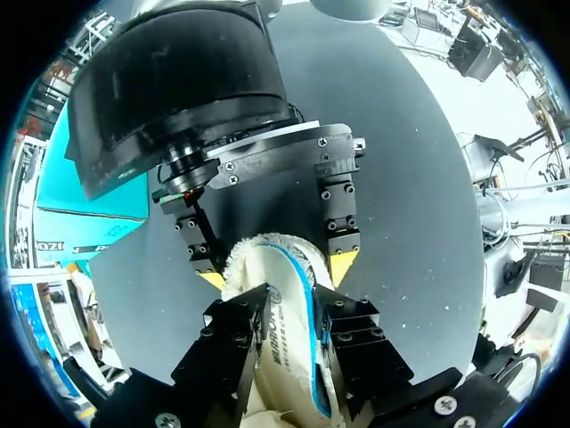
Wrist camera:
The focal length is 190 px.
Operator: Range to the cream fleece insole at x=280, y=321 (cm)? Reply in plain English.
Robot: The distance between the lens and the cream fleece insole at x=280, y=321 is 9.9 cm.
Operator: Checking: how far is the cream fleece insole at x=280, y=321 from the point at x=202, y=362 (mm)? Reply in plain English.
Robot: The vector from the cream fleece insole at x=280, y=321 to the point at x=202, y=362 has a length of 58 mm.
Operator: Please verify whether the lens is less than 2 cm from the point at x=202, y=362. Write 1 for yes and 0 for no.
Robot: 0
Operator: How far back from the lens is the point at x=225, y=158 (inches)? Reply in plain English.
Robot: The point at x=225, y=158 lies at roughly 3.3 in from the camera.
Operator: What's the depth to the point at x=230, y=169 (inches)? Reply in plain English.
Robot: Along the camera's viewing axis, the point at x=230, y=169 is 3.4 in out.
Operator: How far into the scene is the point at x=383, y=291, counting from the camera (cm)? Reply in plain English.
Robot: The estimated depth of the point at x=383, y=291 from the camera is 13.7 cm.
